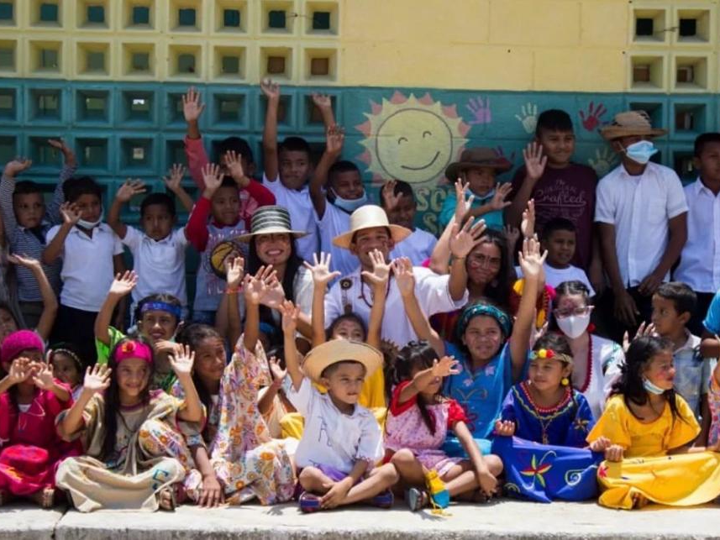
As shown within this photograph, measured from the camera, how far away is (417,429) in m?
6.55

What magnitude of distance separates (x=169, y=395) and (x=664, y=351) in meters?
2.54

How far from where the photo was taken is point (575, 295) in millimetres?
7005

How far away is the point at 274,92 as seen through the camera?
794 cm

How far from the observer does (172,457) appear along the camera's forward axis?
6.39 m

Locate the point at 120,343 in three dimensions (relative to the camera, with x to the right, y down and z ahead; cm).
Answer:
(-120, 37, 645)

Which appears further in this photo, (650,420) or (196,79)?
(196,79)

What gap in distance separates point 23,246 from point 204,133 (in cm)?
133

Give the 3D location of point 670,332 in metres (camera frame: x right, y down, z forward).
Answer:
(1.71, 0.34, 7.09)

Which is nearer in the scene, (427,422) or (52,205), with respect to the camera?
(427,422)

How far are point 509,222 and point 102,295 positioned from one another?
251 cm

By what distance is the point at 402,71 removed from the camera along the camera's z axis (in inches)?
323

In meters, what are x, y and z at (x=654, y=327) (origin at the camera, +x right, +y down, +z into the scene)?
(1.63, 0.32, 7.10)

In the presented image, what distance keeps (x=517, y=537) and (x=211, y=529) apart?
1414 millimetres

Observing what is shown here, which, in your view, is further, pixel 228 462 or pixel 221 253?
pixel 221 253

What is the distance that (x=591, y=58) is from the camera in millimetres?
8233

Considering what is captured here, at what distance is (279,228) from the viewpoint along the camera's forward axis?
289 inches

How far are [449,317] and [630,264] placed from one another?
1.34m

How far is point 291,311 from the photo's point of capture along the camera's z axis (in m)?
6.52

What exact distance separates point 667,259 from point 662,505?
1.92 m

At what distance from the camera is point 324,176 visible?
8.00 meters
